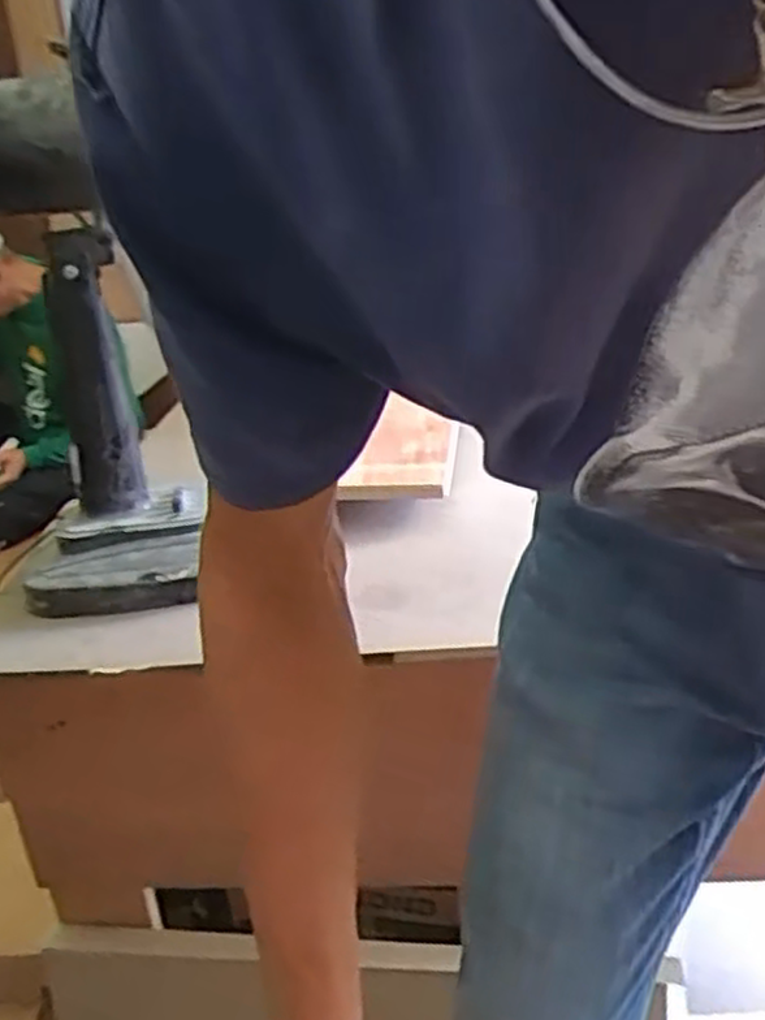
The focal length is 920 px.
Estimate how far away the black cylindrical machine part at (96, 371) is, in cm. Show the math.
Opposite edges: (70, 228), (118, 512)
Physical size: about 29.2 cm
Apparent size = sqrt((118 - 70)^2 + (512 - 228)^2) = 288 px
Depth = focal length * physical size / apparent size = 920 * 29.2 / 288 = 93.3 cm
